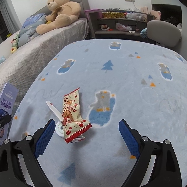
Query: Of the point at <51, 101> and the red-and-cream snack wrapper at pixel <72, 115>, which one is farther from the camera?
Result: the point at <51, 101>
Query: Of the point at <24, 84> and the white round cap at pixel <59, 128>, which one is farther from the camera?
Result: the point at <24, 84>
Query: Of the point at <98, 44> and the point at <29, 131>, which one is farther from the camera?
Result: the point at <98, 44>
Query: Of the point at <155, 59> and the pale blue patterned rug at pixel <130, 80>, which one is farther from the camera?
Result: the point at <155, 59>
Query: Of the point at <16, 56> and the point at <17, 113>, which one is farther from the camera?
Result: the point at <16, 56>
